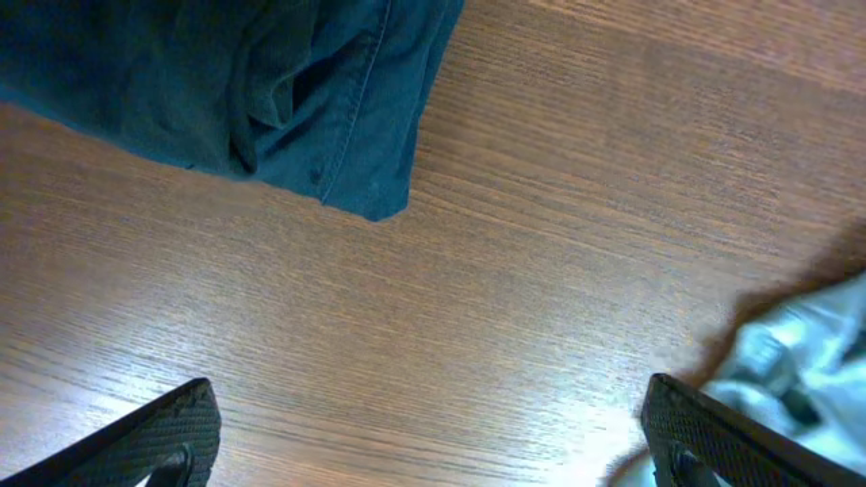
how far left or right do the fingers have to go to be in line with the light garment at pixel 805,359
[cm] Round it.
right 21
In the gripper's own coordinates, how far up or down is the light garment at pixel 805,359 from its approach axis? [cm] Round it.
down 9
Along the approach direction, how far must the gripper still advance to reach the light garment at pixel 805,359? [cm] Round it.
12
